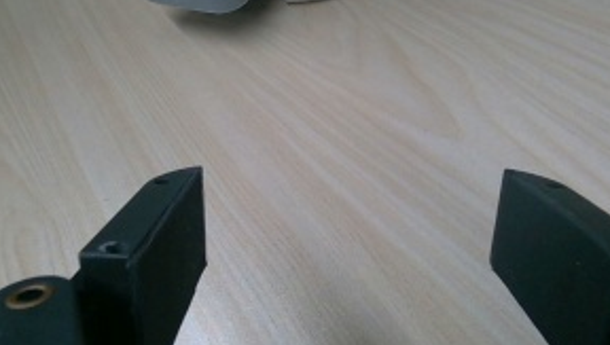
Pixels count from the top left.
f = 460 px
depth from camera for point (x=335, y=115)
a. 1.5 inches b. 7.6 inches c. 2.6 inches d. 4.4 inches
b

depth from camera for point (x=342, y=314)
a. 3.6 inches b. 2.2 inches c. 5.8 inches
c

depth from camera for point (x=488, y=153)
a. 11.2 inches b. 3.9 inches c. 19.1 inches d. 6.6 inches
d

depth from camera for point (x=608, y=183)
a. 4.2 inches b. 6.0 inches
b

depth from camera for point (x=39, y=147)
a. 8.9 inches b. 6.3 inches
a

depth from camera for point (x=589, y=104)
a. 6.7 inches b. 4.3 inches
a

